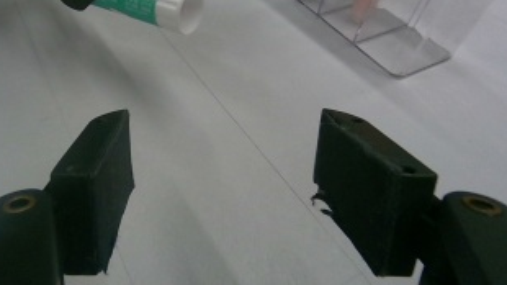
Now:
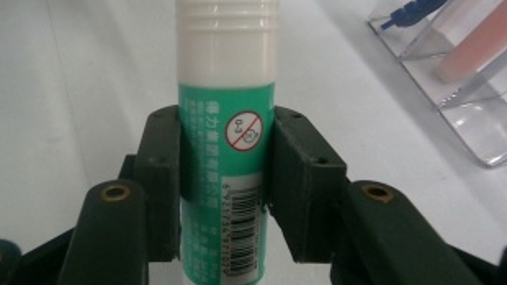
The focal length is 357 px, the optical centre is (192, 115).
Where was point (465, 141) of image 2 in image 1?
[379, 63]
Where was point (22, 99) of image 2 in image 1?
[16, 97]
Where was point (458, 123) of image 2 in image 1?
[372, 51]
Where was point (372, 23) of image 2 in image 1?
out of view
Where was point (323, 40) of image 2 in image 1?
[254, 13]
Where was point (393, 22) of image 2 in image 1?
out of view
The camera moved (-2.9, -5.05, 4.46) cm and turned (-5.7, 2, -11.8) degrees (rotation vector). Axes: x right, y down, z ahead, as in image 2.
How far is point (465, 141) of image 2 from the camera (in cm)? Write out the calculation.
Same point in image 1: (379, 63)
Lens distortion: small
With the camera's turn undone = (379, 63) rotated by (5.7, -2, 11.8) degrees = (376, 66)
Parallax in x = 376 - 465 = -89 px
Pixels from centre = 376 - 192 = 184 px
Depth = (focal length * move right - pixels from centre * move ahead) / parallax = (357 * (-2.9) - 184 * 4.46) / (-89) = (-1035.3 - 820.64) / (-89) = -1855.94 / (-89) = 20.9 cm
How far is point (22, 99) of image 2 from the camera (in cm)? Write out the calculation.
Same point in image 1: (16, 97)
Lens distortion: small
With the camera's turn undone = (16, 97) rotated by (5.7, -2, 11.8) degrees = (9, 22)
Parallax in y = 22 - 99 = -77 px
Pixels from centre = 22 - 115 = -93 px
Depth = (focal length * move down - pixels from centre * move ahead) / parallax = (357 * (-5.05) - (-93) * 4.46) / (-77) = (-1802.85 - (-414.78)) / (-77) = -1388.07 / (-77) = 18.0 cm
